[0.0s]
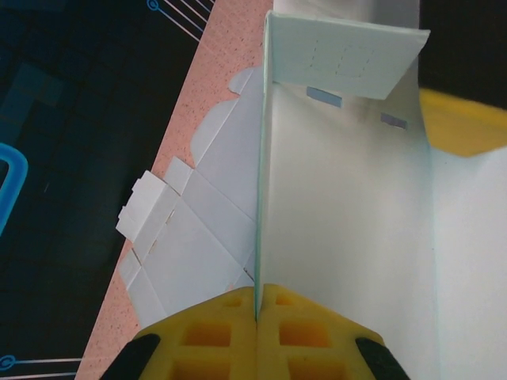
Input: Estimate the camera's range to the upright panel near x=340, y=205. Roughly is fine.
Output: 14 cm.
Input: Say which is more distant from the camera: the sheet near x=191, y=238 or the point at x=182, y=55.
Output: The point at x=182, y=55.
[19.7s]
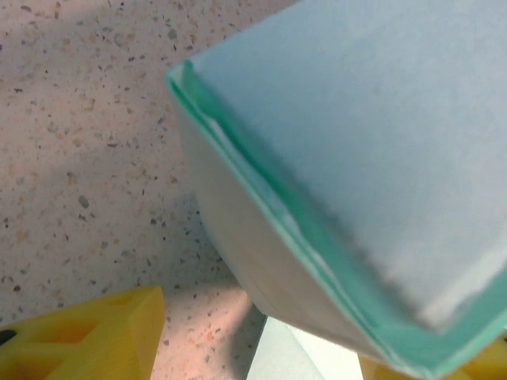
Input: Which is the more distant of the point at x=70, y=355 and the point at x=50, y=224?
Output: The point at x=50, y=224.
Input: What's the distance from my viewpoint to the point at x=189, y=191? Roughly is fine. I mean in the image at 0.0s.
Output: 37 cm.
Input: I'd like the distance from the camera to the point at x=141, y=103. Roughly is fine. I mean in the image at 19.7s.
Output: 14 cm.
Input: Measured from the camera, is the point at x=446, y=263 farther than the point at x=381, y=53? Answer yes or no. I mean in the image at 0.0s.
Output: Yes.
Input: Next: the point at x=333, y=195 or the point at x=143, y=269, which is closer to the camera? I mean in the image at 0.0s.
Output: The point at x=333, y=195.
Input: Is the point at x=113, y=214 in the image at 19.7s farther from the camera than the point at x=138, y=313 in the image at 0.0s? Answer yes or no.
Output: No.
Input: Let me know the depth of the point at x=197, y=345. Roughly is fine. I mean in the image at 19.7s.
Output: 13 cm.
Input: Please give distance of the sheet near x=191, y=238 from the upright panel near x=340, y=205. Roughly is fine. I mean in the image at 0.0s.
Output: 23 cm.
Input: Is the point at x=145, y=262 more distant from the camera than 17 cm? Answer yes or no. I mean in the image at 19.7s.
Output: No.
